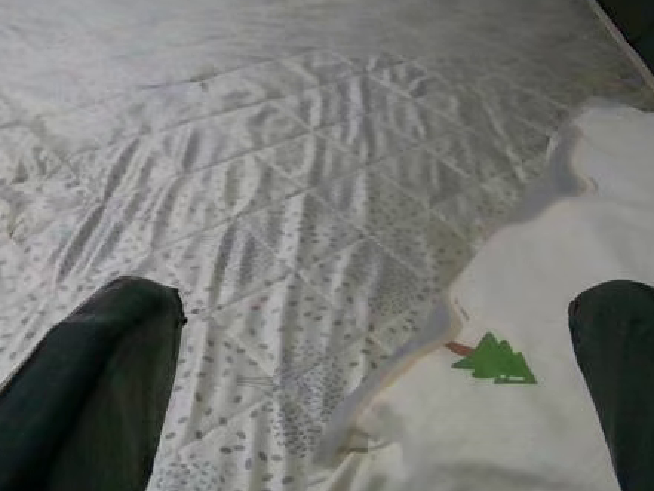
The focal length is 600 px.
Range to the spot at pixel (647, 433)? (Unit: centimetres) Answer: Seen from the camera, the spot at pixel (647, 433) lies at a depth of 8.1 centimetres.
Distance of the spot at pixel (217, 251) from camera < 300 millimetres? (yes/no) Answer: no
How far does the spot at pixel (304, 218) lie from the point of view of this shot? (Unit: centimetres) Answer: Relative to the camera, the spot at pixel (304, 218) sits at a depth of 64.8 centimetres.
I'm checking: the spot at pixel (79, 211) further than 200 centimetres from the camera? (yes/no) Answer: no
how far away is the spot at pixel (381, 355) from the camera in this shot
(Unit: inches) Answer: Seen from the camera, the spot at pixel (381, 355) lies at a depth of 20.6 inches.
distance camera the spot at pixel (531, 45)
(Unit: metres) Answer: The distance between the lens and the spot at pixel (531, 45) is 1.050 metres.
